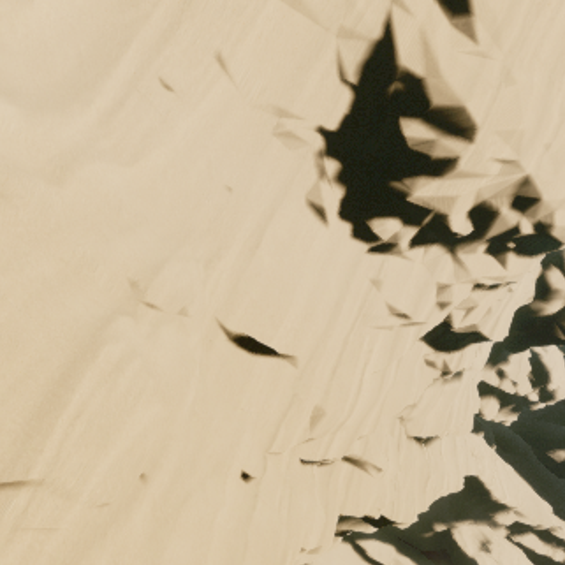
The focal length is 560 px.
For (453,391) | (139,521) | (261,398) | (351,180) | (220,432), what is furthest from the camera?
(453,391)

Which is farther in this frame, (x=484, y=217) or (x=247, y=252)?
(x=484, y=217)

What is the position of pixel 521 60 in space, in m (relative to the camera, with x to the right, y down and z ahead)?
(6.35, -5.74, 15.20)

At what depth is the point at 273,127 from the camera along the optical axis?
13195mm

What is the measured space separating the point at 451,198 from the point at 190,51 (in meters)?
6.63

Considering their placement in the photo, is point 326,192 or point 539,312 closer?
point 326,192

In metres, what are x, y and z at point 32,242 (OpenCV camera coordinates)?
(-2.86, -0.38, 7.57)

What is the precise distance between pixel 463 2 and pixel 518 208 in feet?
16.5

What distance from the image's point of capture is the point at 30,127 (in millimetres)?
8016

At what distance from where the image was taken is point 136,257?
8.88 meters

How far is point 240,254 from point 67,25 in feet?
15.3

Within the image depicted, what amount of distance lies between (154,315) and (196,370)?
1069mm

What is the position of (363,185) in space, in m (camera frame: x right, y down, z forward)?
(2.09, -2.30, 14.47)

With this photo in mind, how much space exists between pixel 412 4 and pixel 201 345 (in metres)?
9.28

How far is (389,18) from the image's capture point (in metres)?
14.0

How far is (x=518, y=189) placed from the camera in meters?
14.8

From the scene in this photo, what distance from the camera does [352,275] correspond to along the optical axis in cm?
1439

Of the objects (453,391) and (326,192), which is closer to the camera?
(326,192)

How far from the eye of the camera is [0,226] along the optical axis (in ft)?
23.8

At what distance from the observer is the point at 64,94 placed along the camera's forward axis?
9.07 meters

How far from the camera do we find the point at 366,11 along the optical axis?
537 inches

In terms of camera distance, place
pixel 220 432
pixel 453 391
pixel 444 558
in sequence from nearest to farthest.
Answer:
pixel 220 432 < pixel 453 391 < pixel 444 558

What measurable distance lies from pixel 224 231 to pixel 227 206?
0.49m
